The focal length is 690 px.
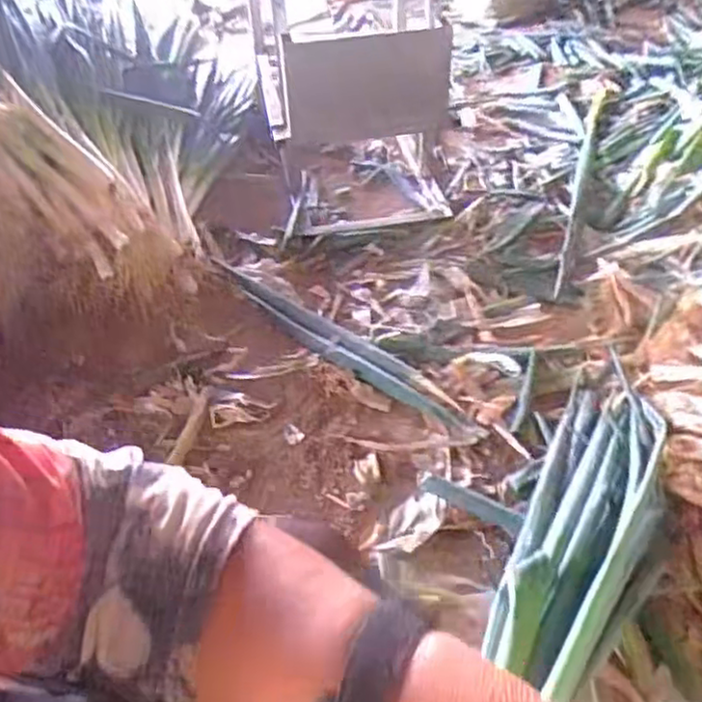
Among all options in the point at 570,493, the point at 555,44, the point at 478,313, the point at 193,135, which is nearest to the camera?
the point at 570,493

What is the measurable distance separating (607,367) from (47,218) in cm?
88.7

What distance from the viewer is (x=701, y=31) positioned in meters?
2.201

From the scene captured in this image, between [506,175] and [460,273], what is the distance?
15.56 inches

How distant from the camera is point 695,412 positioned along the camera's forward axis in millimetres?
857

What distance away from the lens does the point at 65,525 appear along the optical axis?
26.6 centimetres

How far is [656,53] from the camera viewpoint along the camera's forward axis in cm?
195.8

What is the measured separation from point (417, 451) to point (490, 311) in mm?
329

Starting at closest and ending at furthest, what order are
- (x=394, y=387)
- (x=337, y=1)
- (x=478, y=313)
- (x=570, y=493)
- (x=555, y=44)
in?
(x=570, y=493) < (x=394, y=387) < (x=478, y=313) < (x=555, y=44) < (x=337, y=1)

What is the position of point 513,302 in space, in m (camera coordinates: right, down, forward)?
(0.281, -0.084, 1.194)

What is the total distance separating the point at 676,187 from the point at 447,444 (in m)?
0.743

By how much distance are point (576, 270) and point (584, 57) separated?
1.043m

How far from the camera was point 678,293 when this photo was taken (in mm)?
1090

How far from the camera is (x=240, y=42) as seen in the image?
215.6 cm

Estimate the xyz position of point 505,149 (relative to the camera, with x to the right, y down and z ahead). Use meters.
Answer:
(0.361, -0.469, 1.611)

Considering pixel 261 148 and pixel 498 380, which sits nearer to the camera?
pixel 498 380

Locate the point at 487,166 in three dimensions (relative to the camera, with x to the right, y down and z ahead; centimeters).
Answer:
(30.7, -41.6, 155.7)

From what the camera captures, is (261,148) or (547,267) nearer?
(547,267)

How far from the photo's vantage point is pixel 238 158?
1589mm

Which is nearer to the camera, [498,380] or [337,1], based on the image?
[498,380]

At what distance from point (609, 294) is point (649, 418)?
1.071ft

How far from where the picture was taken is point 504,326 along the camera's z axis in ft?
3.766

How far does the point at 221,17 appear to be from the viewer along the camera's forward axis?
214.0cm
